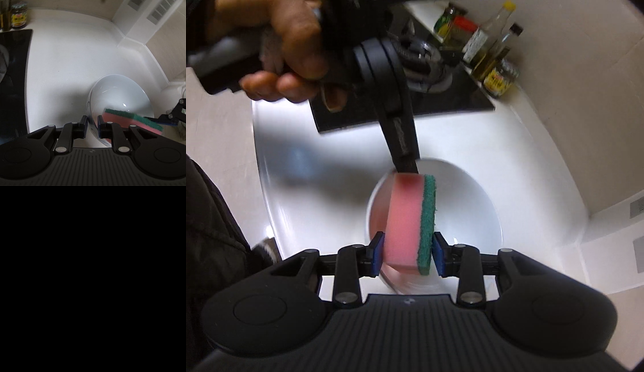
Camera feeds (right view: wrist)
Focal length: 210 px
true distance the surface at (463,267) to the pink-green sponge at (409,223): 5.8 cm
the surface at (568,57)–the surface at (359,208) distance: 57.6 cm
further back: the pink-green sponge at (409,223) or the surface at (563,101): The surface at (563,101)
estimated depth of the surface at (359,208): 26.6 cm
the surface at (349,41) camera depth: 10.3 cm
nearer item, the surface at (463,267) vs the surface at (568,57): The surface at (463,267)
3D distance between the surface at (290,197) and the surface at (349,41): 20.2 cm
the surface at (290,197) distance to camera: 23.7 cm
